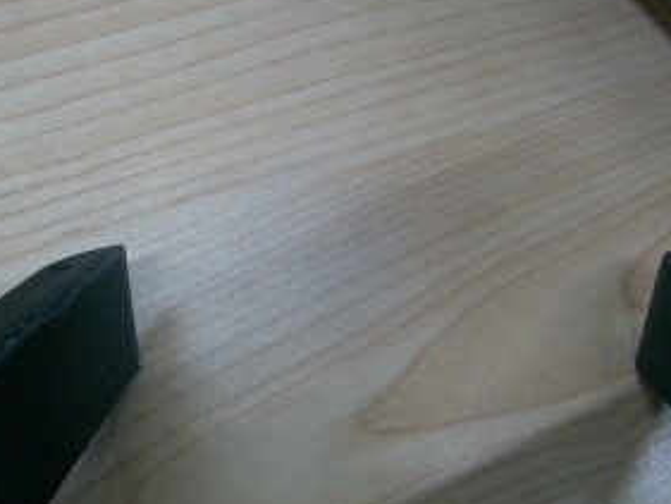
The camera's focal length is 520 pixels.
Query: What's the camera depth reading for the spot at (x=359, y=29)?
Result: 13.2 cm.
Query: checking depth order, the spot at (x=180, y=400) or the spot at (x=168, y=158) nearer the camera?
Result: The spot at (x=180, y=400).
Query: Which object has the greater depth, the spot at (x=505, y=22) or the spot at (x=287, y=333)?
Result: The spot at (x=505, y=22).
